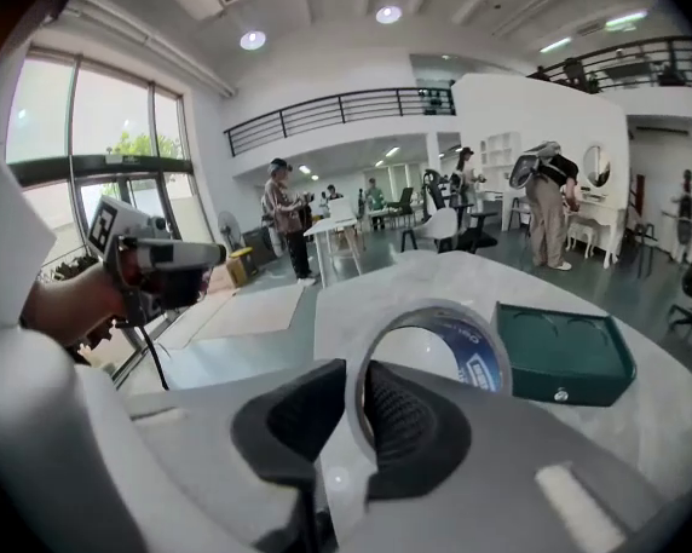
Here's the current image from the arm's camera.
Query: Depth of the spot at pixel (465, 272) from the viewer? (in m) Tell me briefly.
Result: The estimated depth of the spot at pixel (465, 272) from the camera is 0.60 meters.
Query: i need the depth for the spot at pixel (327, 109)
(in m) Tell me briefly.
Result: Along the camera's viewing axis, the spot at pixel (327, 109) is 3.86 meters out.
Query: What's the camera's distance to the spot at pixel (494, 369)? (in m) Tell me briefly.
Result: The spot at pixel (494, 369) has a depth from the camera of 0.09 meters.
